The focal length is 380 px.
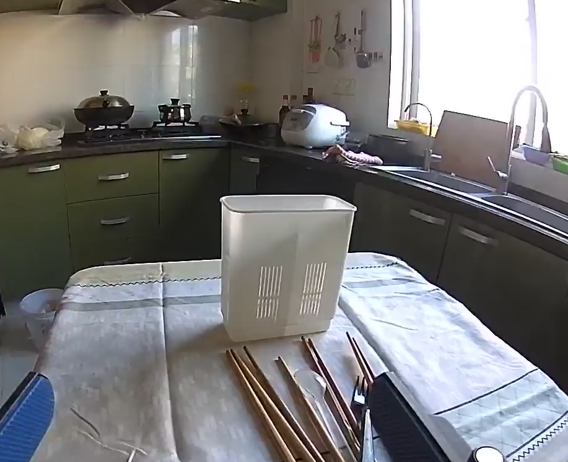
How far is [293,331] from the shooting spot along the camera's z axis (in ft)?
1.470

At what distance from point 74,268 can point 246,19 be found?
1975 mm

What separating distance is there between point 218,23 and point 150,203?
1.397m

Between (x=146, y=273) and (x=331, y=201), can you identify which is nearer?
(x=331, y=201)

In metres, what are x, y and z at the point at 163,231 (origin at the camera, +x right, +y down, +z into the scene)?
(-0.624, -0.002, 1.924)

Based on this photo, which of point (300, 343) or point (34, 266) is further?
point (34, 266)

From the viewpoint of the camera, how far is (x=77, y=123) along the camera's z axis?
1.928 m

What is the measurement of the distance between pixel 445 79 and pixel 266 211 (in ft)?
5.616

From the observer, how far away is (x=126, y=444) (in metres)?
0.259

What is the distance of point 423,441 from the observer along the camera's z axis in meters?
0.078

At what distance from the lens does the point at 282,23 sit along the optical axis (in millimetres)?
2238

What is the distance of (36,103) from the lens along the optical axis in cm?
175.4

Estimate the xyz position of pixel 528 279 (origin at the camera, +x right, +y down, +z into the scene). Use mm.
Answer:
(656, 103, 852)

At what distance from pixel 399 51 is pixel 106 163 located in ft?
5.151

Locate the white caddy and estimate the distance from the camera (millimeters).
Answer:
(285, 271), 414 millimeters

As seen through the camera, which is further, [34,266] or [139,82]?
[139,82]

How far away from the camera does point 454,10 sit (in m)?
1.532

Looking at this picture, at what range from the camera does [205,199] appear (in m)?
2.013
